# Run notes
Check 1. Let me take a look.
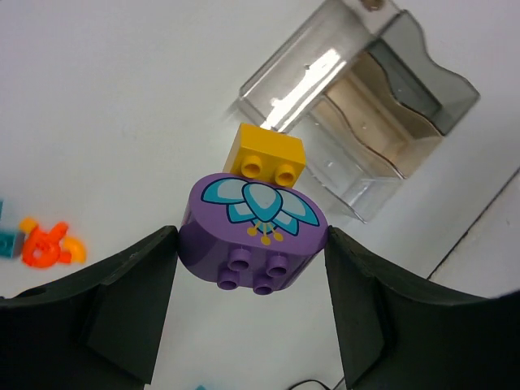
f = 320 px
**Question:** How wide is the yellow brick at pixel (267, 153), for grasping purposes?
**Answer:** 2.4 centimetres

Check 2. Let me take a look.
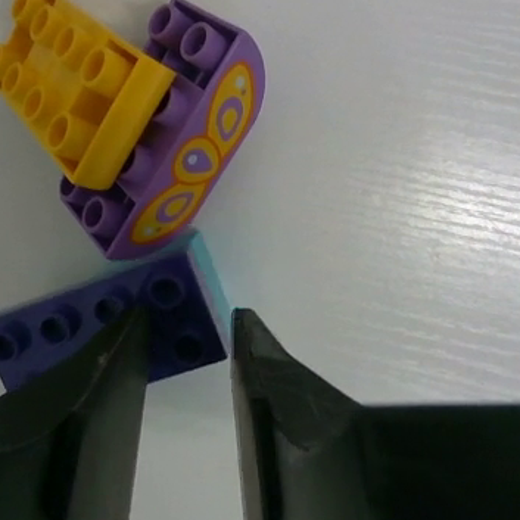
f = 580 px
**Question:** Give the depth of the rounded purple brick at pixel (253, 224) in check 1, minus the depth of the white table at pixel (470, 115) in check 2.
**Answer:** -2.8 centimetres

